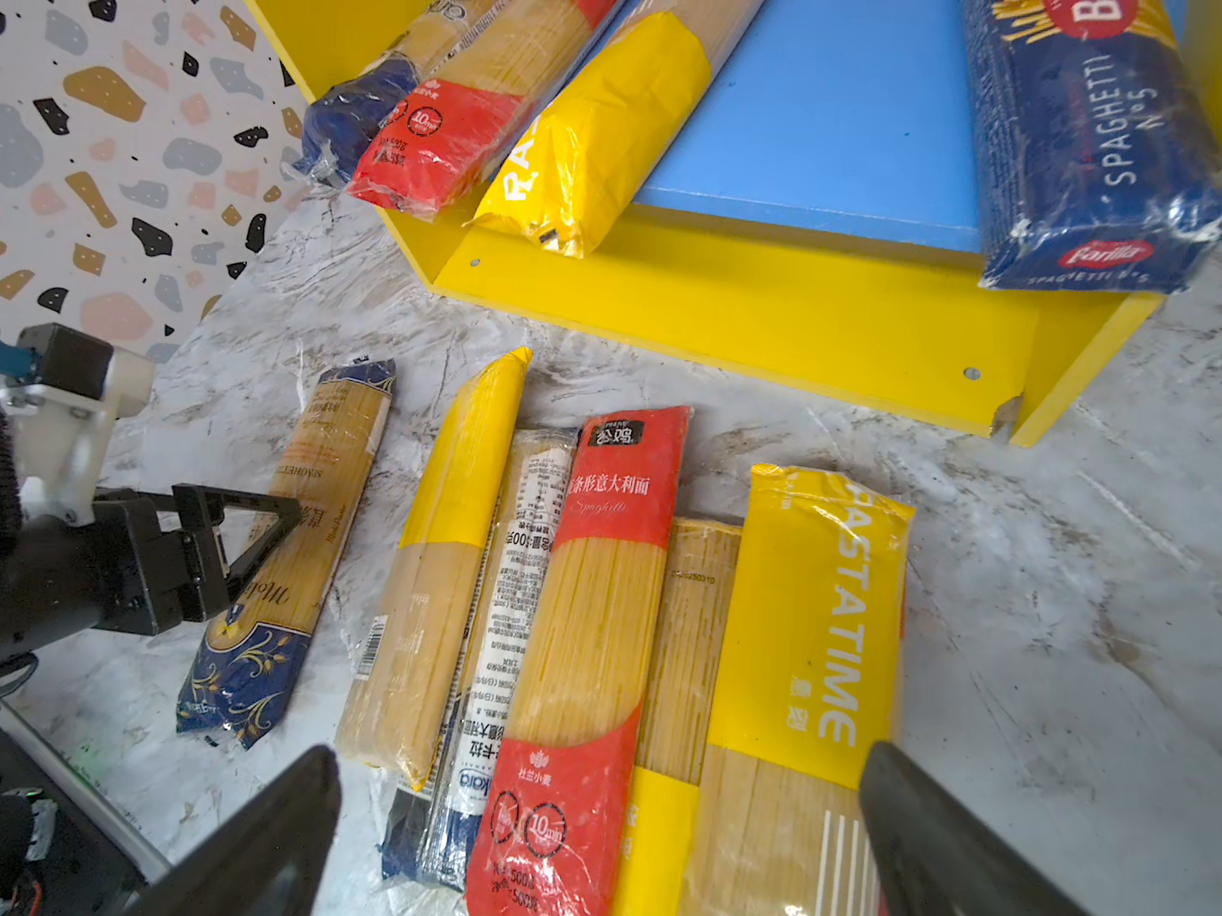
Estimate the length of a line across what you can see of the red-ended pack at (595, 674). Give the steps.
True span ~ 6.9 cm
Endpoints: (524, 660), (644, 684)
Apparent span = sqrt((644 - 524)**2 + (684 - 660)**2) = 122 px
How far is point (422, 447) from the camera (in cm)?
44.5
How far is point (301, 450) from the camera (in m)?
0.429
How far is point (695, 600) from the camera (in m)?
0.308
